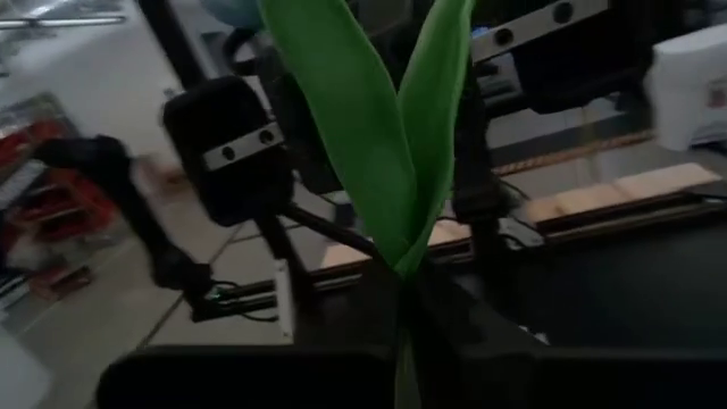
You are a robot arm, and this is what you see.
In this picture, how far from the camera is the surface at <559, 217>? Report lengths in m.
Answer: The depth is 0.657 m.
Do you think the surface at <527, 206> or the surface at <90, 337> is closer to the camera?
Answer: The surface at <527, 206>, by the look of it.
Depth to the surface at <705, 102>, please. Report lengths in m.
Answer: Around 2.054 m.
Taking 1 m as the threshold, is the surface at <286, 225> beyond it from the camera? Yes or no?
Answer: no
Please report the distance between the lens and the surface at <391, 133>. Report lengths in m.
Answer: Roughly 0.092 m from the viewpoint.
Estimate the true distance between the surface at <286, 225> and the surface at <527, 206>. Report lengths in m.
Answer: Just about 0.468 m.
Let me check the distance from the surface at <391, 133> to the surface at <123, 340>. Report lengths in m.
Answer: Somewhere around 3.088 m.
